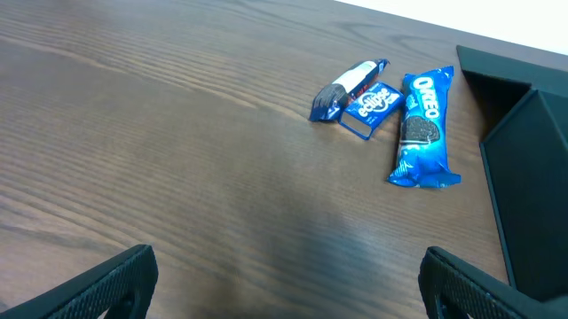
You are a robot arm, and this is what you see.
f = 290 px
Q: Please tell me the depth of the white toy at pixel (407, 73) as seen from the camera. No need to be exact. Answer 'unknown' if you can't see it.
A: unknown
Q: If I'm looking through this camera, how far away is the point at (375, 240)? No need to be exact.
A: about 23 cm
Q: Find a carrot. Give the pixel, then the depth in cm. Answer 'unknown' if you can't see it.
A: unknown
Q: Locate a blue pack and estimate the distance from the camera (cm). Answer 'unknown' if you can't see it.
A: (422, 128), 27 cm
